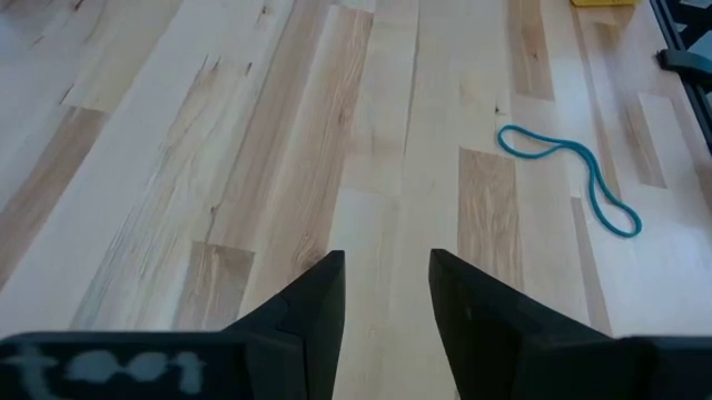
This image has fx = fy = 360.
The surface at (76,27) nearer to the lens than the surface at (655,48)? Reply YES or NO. YES.
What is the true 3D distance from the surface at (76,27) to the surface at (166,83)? Around 10.2 cm.
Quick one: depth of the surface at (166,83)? Around 28.3 cm.
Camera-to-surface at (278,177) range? Around 25.6 cm.
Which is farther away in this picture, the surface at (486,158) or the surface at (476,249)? The surface at (486,158).
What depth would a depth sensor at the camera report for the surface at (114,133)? Around 25.6 cm.
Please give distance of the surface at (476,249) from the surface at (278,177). Around 14.7 cm.
